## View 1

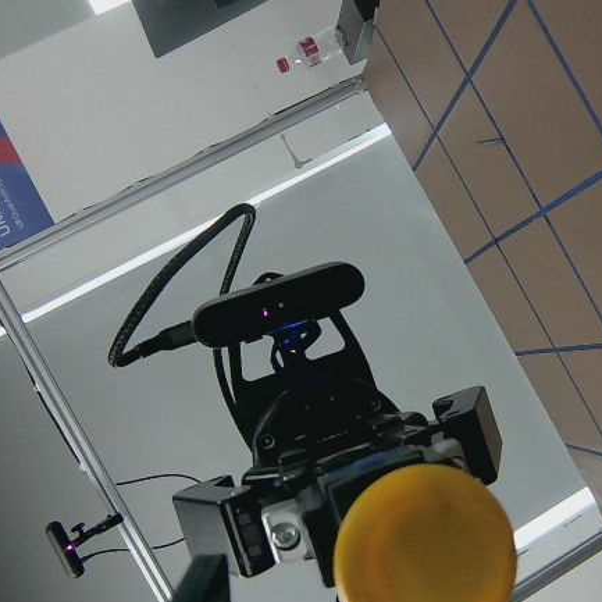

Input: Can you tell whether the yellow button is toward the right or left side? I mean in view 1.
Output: right
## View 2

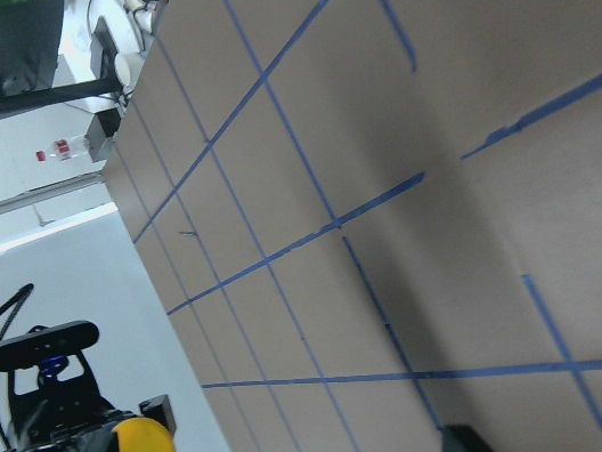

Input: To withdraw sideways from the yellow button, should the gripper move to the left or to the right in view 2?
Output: right
